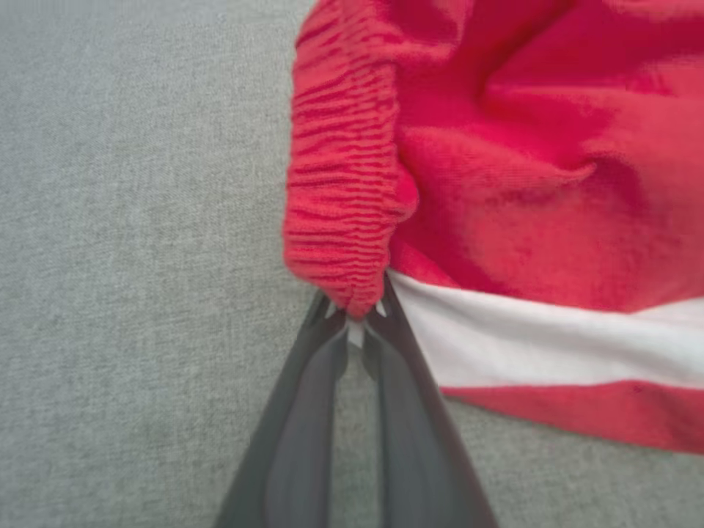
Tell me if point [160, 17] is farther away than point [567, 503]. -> Yes.
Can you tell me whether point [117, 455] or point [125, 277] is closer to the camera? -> Looks like point [117, 455].
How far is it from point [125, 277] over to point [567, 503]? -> It's about 5.7 in.
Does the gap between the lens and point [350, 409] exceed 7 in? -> No.
